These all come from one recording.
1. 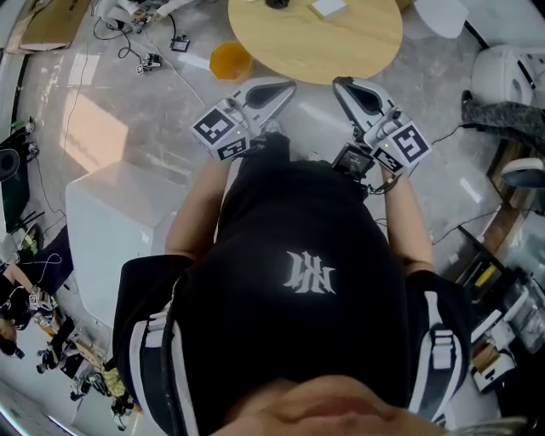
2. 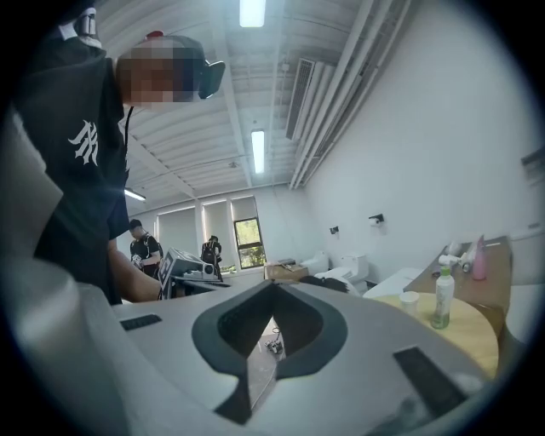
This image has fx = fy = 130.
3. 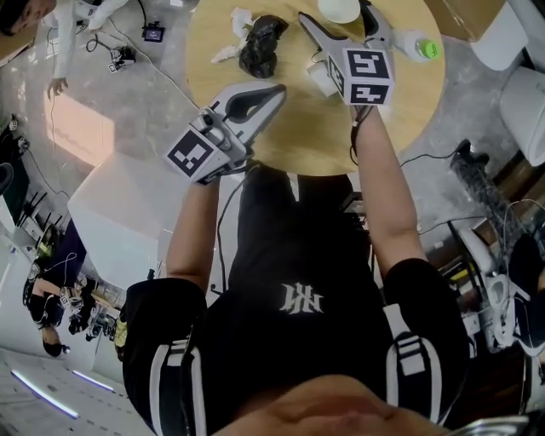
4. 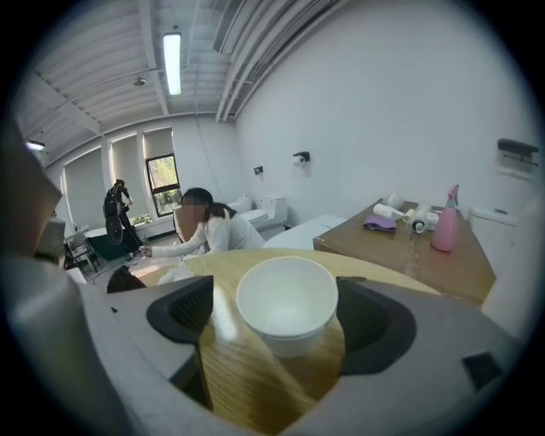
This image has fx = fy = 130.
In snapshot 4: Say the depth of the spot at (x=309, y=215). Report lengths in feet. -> 4.6 feet
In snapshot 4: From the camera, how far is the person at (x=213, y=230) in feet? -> 2.3 feet
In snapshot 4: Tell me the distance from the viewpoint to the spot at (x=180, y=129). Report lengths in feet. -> 6.4 feet
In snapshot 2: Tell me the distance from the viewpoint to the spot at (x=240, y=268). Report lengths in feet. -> 9.9 feet
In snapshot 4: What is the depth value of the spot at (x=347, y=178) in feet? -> 3.0 feet
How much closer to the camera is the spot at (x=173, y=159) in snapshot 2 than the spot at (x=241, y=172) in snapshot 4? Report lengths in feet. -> 3.2 feet
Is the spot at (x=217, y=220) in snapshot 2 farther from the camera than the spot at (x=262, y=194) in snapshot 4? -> yes
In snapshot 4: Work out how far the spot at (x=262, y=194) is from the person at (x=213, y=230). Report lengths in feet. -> 5.2 feet
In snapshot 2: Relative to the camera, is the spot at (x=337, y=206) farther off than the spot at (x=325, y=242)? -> no
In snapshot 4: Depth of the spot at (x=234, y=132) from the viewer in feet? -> 8.1 feet
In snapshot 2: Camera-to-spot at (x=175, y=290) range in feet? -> 0.5 feet
